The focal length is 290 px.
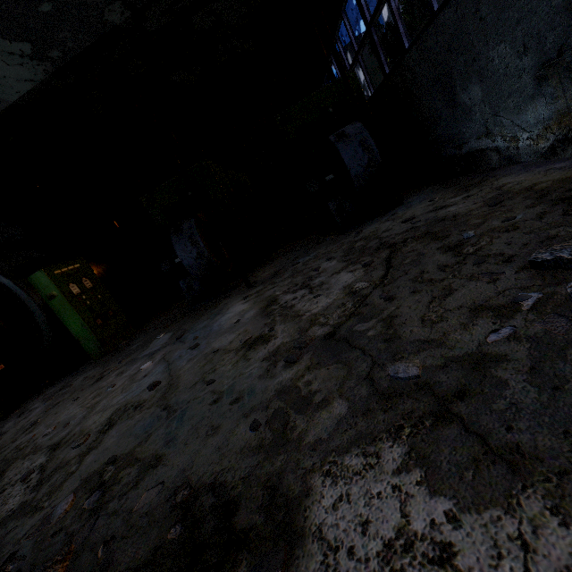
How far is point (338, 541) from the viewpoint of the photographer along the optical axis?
44.1 inches

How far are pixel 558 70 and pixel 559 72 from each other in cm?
3

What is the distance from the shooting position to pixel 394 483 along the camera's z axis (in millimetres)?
1208

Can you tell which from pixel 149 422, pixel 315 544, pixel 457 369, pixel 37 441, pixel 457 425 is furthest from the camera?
pixel 37 441

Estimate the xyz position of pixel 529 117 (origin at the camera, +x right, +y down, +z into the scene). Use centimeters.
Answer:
(335, -232, 394)

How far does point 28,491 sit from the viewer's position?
9.02 ft

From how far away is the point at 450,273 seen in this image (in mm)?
2510

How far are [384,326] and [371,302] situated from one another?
1.66 ft

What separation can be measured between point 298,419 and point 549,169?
14.4 ft

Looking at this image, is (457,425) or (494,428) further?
(457,425)

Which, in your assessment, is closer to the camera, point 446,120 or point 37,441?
point 37,441

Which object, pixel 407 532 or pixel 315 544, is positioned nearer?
pixel 407 532

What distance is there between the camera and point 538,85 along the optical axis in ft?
11.8

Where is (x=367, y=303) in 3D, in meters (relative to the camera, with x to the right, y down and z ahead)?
(0.79, 0.17, 2.78)

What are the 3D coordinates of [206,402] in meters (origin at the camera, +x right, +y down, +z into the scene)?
(-0.72, 1.06, 2.59)

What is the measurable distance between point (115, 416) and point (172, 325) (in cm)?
315

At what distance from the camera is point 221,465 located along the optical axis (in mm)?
1798

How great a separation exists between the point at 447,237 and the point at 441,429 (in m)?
2.57

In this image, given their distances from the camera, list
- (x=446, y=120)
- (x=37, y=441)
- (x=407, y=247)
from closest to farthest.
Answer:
(x=407, y=247), (x=37, y=441), (x=446, y=120)

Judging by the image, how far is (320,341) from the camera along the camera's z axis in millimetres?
2564

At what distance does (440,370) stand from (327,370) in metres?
0.78

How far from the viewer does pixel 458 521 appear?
3.27ft

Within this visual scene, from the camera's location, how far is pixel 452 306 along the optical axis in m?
2.09
